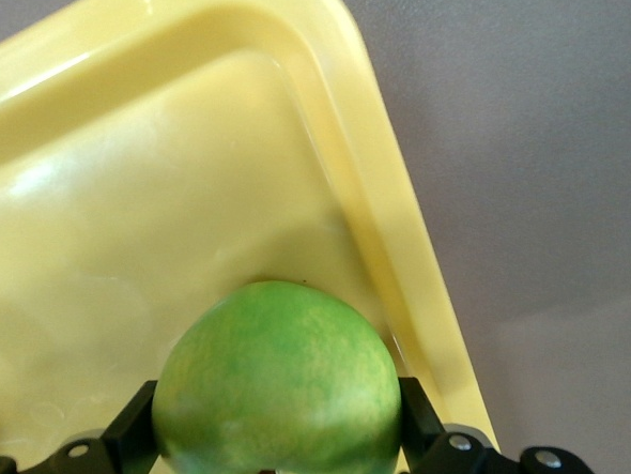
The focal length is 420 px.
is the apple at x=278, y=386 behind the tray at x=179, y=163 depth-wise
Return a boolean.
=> false
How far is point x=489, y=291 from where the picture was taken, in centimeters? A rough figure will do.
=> 17 cm
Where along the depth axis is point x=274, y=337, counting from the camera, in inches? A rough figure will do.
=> 5 in
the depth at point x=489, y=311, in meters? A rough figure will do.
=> 0.17 m
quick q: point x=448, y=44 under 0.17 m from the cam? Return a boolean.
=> true
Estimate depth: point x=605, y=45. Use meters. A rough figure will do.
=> 0.13 m
